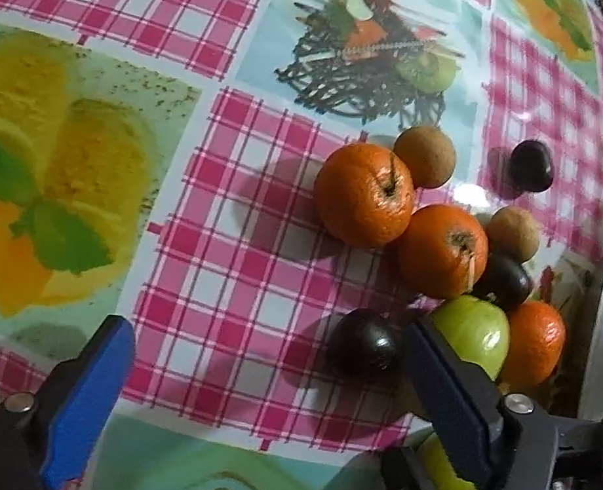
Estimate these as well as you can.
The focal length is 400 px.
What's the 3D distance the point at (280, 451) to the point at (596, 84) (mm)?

318 mm

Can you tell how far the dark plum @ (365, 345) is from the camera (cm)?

13.8 cm

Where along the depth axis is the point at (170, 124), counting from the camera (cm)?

13.9 cm

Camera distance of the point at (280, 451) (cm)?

14.2 cm

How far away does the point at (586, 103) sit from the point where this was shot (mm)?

220 mm

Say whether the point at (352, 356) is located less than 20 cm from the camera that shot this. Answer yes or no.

Yes

